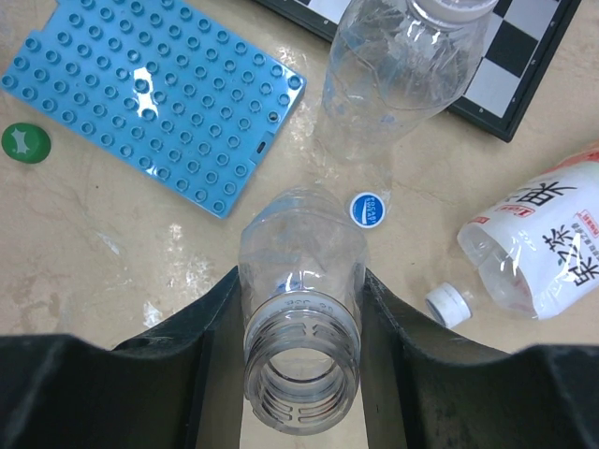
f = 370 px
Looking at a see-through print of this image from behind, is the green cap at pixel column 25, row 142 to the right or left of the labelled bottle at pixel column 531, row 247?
Right.
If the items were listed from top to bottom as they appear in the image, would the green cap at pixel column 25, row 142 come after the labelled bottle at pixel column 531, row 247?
No.
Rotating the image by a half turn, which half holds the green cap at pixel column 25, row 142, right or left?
Right.
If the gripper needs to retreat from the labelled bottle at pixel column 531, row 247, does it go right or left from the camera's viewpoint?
Left.
